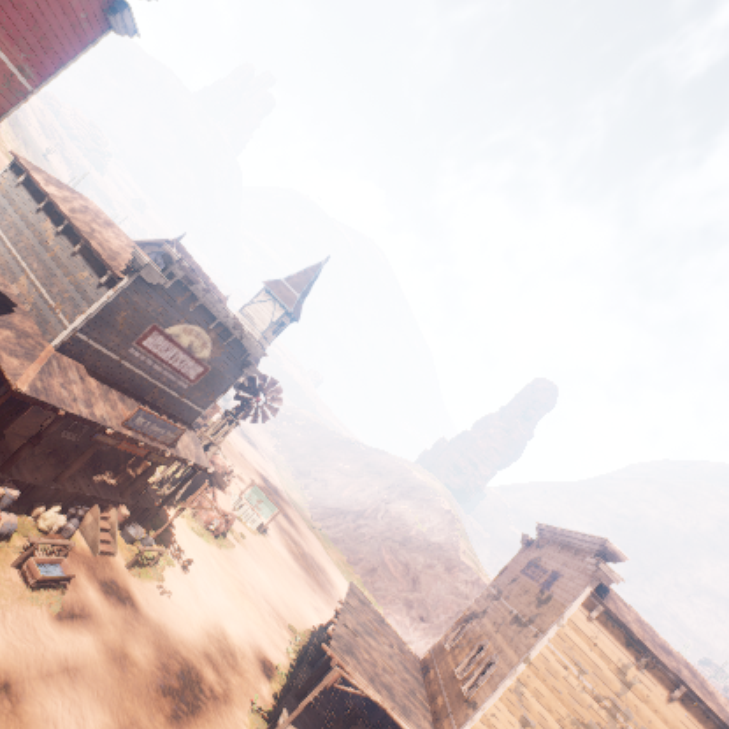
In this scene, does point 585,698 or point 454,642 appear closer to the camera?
point 585,698

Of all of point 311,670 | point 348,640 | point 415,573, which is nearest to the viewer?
point 348,640

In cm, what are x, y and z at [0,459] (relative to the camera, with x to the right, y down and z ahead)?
(-1080, 276, 1593)

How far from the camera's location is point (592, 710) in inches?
767

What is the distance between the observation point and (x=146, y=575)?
21.3 metres

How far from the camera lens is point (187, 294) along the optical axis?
62.0 ft

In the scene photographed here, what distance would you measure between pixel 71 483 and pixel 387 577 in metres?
49.2

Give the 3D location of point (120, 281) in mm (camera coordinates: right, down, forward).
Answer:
(-7563, -2577, 16376)

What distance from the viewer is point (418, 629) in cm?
5887

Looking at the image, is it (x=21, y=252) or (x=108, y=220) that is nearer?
(x=21, y=252)

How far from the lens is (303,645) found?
102ft

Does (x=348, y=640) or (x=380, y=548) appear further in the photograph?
(x=380, y=548)

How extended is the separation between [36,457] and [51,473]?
2.41 feet

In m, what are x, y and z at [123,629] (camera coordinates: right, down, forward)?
(-7.40, 7.92, 17.35)

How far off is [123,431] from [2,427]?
3515mm

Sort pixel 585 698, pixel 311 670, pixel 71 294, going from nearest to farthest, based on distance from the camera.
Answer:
pixel 71 294, pixel 585 698, pixel 311 670

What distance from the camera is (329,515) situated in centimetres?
6948

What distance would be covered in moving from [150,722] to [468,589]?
53509 mm

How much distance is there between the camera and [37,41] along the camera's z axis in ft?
36.7

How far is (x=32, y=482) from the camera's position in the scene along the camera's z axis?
54.5ft

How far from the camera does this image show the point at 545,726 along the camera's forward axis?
19.4 metres

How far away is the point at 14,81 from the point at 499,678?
22393 mm

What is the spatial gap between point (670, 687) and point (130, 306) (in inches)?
804
